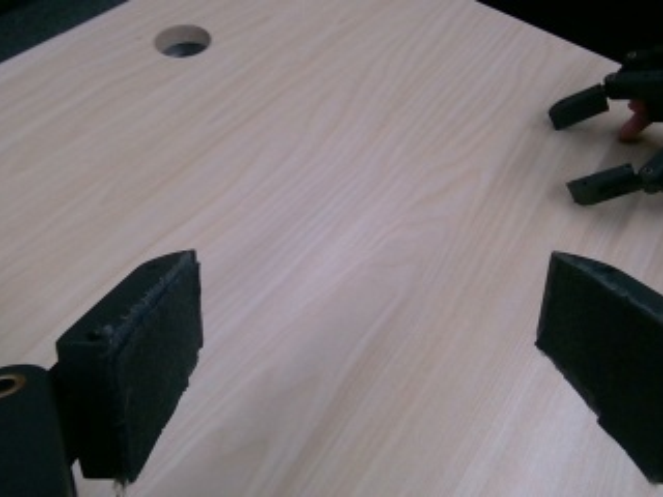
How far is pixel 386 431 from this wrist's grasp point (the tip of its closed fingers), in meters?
0.15

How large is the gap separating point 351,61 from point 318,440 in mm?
317

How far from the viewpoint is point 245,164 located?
12.90 inches

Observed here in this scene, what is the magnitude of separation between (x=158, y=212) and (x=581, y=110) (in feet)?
1.07

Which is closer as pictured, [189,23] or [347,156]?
[347,156]

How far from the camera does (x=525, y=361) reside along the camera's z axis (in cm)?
26.0

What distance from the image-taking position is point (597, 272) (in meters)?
0.08

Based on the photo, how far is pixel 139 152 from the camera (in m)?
0.33

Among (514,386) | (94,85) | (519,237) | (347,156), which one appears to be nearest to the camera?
(514,386)

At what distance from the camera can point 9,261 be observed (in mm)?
274

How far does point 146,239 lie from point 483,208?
0.23 meters

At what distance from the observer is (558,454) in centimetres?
23.4

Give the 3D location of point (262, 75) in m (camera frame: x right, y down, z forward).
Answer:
(-0.059, -0.148, 0.384)

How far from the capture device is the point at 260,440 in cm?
22.9

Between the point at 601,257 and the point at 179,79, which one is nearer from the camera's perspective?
the point at 601,257

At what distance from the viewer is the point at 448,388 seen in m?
0.25

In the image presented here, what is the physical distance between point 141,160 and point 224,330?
14.9 cm

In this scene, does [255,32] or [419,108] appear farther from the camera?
[255,32]

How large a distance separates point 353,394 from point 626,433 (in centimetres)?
18.0

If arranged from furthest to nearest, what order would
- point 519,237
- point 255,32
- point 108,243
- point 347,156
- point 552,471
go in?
1. point 255,32
2. point 347,156
3. point 519,237
4. point 108,243
5. point 552,471

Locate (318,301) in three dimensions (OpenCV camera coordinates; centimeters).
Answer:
(-0.8, 3.2, 27.2)

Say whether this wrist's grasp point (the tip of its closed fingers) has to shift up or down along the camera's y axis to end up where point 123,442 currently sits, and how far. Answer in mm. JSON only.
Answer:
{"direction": "down", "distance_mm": 21}

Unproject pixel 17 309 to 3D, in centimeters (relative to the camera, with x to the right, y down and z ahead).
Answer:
(-18.2, 3.5, 25.8)

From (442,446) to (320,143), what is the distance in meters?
0.22

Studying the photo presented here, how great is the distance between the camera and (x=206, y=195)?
0.31 m

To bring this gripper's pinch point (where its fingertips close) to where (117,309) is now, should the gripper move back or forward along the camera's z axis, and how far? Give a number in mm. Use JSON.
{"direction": "back", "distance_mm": 42}

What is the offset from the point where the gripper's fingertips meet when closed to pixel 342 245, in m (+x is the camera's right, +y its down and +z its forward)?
(-0.002, -0.010, 0.182)
